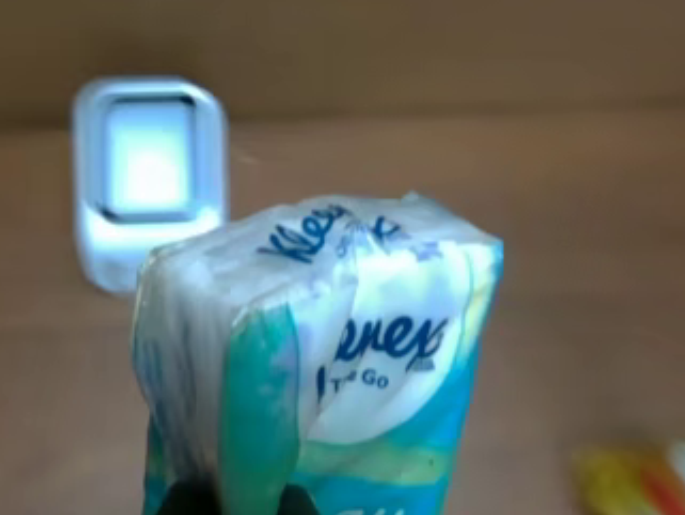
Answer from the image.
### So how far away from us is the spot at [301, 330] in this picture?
8.2 cm

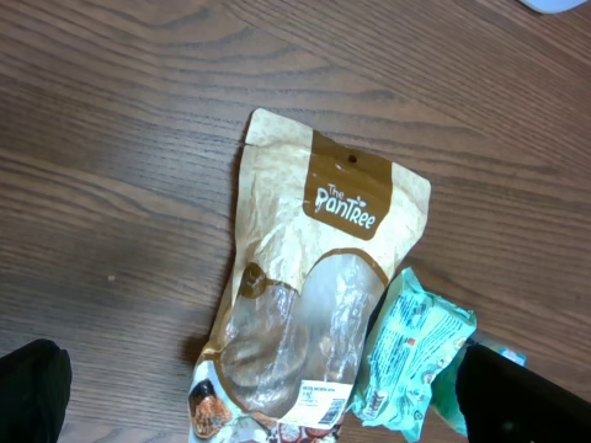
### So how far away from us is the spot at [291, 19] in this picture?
27.0 cm

